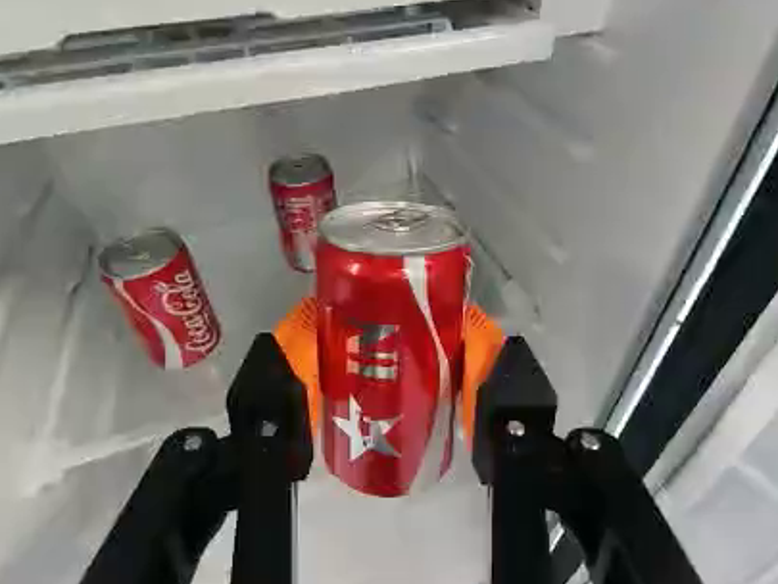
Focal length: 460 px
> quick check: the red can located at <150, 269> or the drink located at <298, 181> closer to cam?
The red can, it seems.
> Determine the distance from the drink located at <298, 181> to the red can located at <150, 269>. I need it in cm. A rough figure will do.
Best guess: 14 centimetres.
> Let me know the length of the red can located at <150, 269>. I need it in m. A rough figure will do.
close to 0.11 metres
